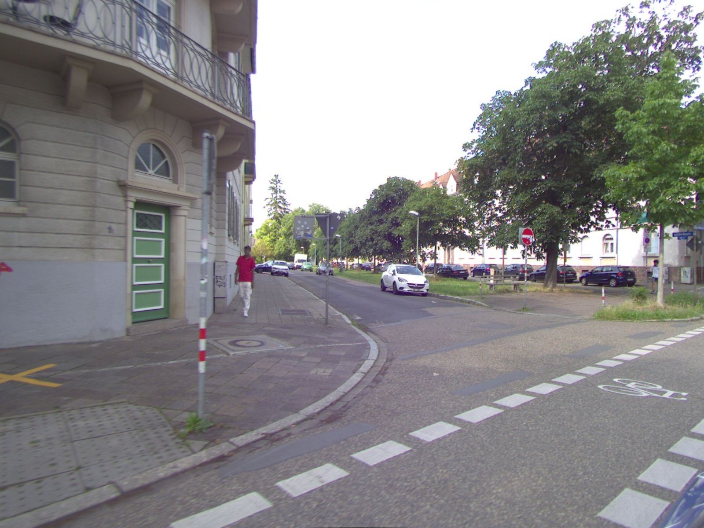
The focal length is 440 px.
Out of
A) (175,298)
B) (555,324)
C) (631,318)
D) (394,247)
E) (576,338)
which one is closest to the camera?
(576,338)

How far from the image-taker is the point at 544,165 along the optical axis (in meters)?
20.9

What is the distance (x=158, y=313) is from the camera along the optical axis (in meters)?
9.08

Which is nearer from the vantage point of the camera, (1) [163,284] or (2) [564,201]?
(1) [163,284]

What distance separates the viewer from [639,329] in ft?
32.4

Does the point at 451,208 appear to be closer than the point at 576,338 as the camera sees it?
No

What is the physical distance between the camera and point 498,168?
24723 mm

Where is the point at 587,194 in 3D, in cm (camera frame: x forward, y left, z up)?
(2076, -1133, 322)

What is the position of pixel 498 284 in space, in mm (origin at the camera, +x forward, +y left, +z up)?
(22975, -7776, -1052)

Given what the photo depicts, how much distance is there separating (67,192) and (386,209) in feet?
113

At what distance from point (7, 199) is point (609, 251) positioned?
3785 centimetres

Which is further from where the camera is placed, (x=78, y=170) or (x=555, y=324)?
(x=555, y=324)

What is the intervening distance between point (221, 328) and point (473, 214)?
999 inches

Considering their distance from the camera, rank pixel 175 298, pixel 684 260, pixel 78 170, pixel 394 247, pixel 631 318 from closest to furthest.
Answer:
pixel 78 170 < pixel 175 298 < pixel 631 318 < pixel 684 260 < pixel 394 247

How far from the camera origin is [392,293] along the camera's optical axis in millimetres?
20565

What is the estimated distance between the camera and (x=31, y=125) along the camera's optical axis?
6977 millimetres

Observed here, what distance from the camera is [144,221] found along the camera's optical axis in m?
10.8

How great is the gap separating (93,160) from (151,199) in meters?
1.39

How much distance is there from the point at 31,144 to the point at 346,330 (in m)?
6.76

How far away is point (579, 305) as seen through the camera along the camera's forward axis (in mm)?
15305

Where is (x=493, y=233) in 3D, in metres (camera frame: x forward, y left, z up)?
(27.54, -9.04, 1.88)

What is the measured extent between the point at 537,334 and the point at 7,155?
1016 cm

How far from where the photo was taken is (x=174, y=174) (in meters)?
9.35
